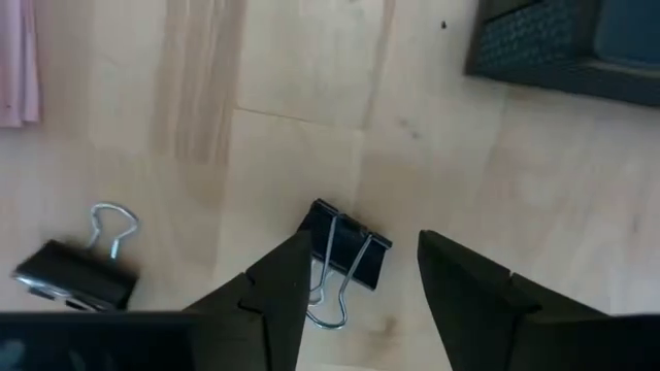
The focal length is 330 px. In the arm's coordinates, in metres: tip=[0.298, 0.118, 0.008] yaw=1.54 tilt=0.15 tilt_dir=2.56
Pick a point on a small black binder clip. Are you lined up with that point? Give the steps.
Small black binder clip: at (345, 259)
Spot straight below the gripper: (358, 227)
Error right in the image ~ -0.005 m
Error up in the image ~ -0.012 m
Image right, in the arm's axes = (cos(yaw), sin(yaw)) = (cos(1.54), sin(1.54)) = (0.031, 1.000)
Image up, in the arm's axes = (-sin(yaw), cos(yaw)) = (-1.000, 0.031)
Move = error right * image right + error up * image up = -0.005 * (0.031, 1.000) + (-0.012) * (-1.000, 0.031) = (0.012, -0.005) m
New position = tip + move = (0.298, 0.118) + (0.012, -0.005) = (0.310, 0.113) m
Length of the move = sqrt(0.012**2 + (-0.005)**2) = 0.013 m
Lined up (within 0.02 m)? 0.013 < 0.02, so yes
